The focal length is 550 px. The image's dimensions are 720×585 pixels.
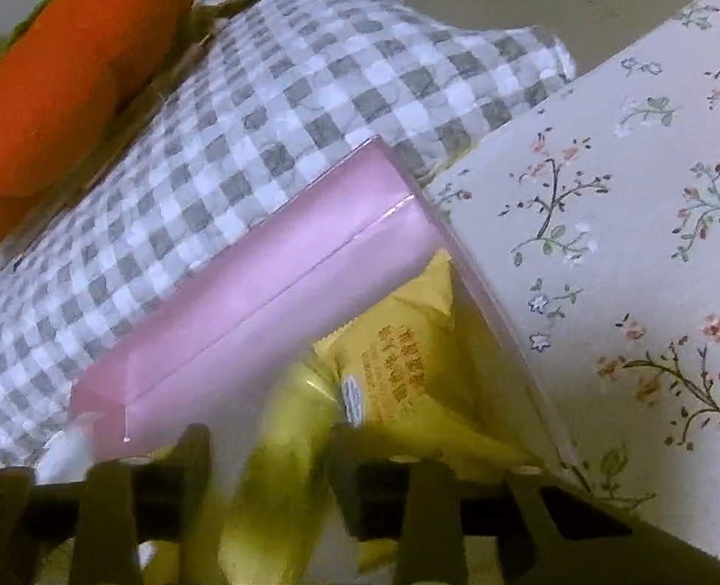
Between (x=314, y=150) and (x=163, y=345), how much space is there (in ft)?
0.499

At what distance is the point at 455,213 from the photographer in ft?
0.919

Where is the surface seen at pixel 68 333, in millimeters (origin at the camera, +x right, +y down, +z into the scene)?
(-203, 28, 349)

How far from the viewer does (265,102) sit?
1.053 ft

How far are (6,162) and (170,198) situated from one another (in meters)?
0.162

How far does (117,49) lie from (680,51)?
38.4cm

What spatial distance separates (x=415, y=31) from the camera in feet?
1.023

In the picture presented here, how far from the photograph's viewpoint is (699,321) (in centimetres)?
17.8

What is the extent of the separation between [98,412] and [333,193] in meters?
0.208

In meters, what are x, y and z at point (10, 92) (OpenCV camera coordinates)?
(-0.267, -0.162, 0.349)

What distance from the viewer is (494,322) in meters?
0.171

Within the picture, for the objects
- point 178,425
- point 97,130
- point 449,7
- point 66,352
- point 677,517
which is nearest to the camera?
point 677,517

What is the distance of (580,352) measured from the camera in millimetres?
202

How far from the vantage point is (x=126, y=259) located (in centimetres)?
33.7

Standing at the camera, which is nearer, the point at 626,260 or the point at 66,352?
the point at 626,260

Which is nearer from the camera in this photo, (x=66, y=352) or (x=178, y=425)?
(x=178, y=425)

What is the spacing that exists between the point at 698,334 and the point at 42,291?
16.24 inches

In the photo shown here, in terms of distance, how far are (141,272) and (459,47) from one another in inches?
9.46

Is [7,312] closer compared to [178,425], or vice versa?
[178,425]

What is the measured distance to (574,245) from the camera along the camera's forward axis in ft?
0.750

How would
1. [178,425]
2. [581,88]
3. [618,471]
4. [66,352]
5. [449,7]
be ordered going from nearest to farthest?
[618,471]
[581,88]
[178,425]
[66,352]
[449,7]

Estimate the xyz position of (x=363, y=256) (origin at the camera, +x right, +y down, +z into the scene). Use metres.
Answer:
(0.002, -0.019, 0.297)

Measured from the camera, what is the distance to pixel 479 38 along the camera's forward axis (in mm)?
300
